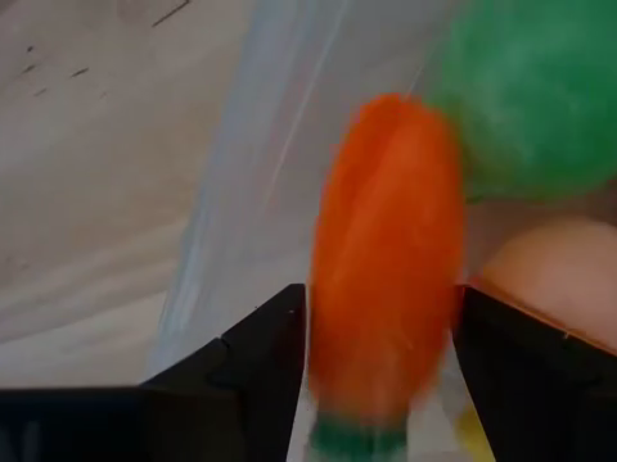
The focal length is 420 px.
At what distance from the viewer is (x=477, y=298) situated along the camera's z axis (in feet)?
0.302

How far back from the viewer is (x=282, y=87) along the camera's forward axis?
0.132 metres

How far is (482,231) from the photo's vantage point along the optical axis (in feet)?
0.419

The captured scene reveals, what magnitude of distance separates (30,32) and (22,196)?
0.215 feet

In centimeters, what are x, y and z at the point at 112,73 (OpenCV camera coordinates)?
(-6.6, -5.3, 14.5)

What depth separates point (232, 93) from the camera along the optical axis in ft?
0.450

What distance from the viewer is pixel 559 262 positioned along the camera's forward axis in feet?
0.289

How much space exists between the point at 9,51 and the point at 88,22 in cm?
3.5

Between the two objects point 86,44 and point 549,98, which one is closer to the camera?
point 549,98

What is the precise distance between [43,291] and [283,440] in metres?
0.165

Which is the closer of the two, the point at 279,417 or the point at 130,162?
the point at 279,417

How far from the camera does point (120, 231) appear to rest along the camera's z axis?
0.172 meters

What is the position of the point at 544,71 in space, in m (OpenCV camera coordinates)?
(0.042, -0.029, 0.071)

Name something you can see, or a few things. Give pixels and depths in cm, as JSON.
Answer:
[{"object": "orange toy carrot", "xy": [386, 257], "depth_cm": 8.0}]

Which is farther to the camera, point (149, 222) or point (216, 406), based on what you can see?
point (149, 222)

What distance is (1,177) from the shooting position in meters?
0.177

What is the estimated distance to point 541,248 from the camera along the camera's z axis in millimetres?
92

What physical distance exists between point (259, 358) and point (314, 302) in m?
0.023
